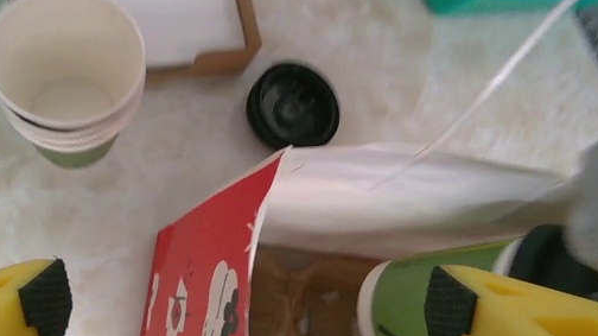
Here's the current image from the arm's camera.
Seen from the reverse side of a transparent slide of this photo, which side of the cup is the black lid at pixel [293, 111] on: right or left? left
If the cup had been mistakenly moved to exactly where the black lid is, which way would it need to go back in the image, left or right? left
